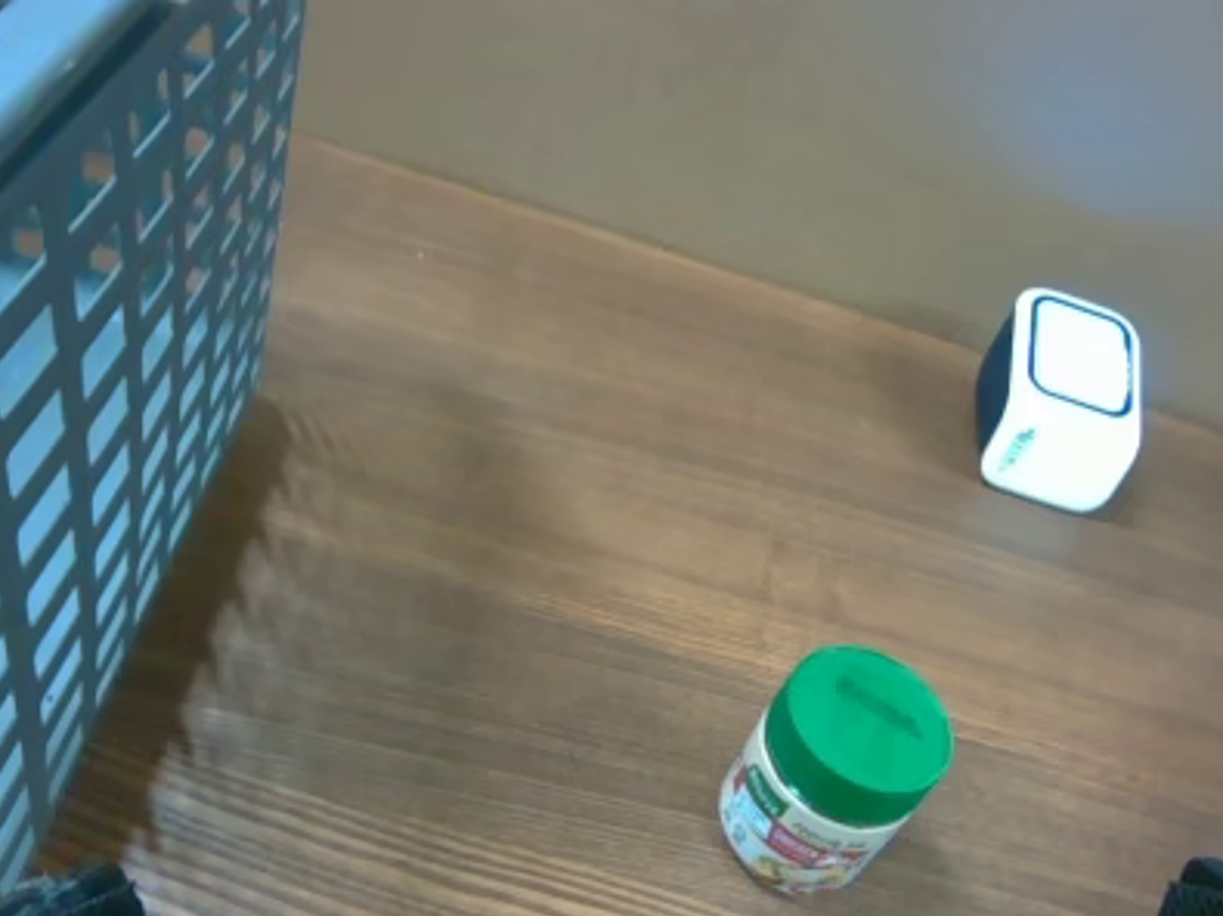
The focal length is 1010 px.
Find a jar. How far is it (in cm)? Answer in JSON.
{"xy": [843, 759], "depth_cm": 35.4}
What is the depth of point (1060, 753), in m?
0.50
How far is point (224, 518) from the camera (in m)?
0.47
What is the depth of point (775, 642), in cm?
50.1
